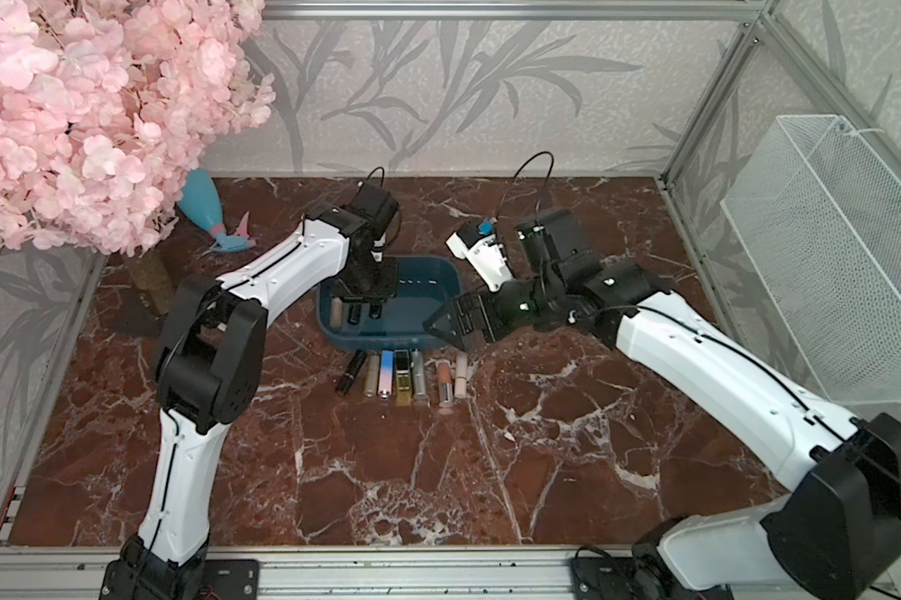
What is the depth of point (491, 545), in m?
0.791
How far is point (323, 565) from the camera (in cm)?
78.2
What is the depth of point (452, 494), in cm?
83.2
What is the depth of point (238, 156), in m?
1.242
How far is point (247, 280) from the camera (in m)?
0.586
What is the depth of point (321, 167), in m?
1.267
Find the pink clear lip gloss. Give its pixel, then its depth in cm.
(444, 368), 94.2 cm
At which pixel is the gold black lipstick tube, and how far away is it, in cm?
(402, 357), 95.1 cm
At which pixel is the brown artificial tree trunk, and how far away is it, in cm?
(148, 270), 91.9 cm
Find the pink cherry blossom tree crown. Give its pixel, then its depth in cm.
(78, 125), 64.9 cm
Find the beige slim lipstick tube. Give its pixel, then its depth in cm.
(371, 374), 93.7 cm
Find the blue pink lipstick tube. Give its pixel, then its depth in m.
(386, 358), 0.948 m
